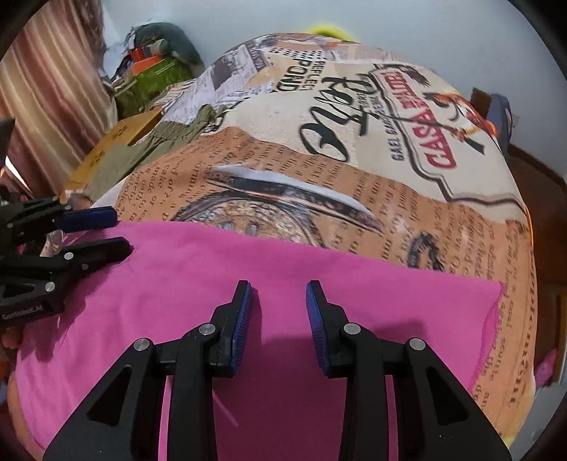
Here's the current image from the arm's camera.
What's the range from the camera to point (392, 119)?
8.3 inches
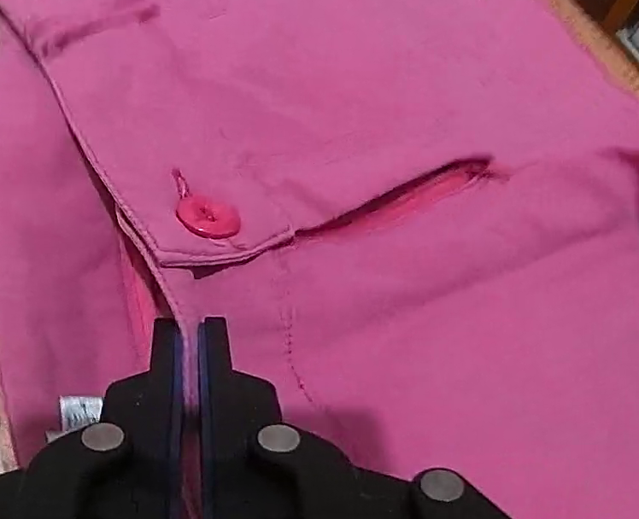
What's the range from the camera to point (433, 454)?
5.3 inches
